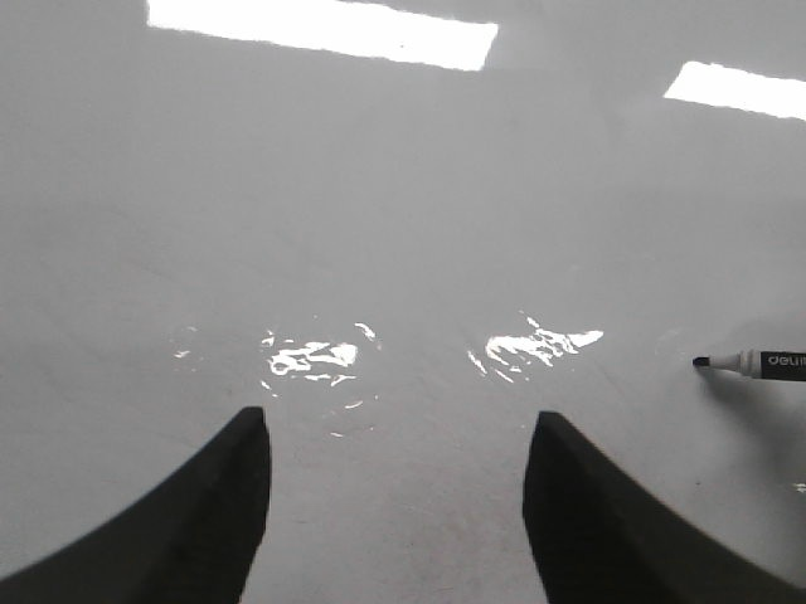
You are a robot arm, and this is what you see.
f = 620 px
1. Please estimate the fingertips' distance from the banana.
I can't answer that: there isn't a banana in the photo.
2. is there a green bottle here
no
